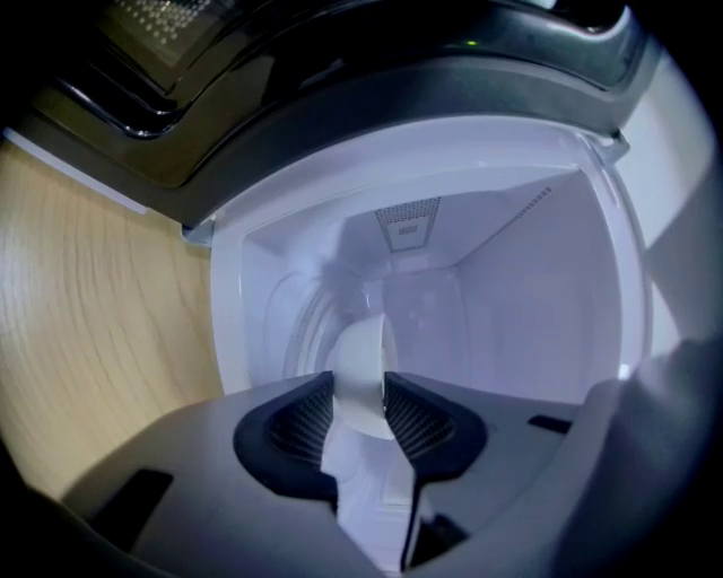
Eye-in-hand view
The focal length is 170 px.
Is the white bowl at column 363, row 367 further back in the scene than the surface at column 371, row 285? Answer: no
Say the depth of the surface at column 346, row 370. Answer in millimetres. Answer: The surface at column 346, row 370 sits about 110 millimetres away.
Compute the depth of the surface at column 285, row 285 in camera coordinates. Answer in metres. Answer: I'd estimate 0.112 metres.
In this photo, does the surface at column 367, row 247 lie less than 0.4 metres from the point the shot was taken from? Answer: yes
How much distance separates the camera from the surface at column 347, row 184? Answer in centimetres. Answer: The camera is 6.7 centimetres from the surface at column 347, row 184.
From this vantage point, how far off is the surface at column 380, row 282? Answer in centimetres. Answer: Estimated at 32.7 centimetres.
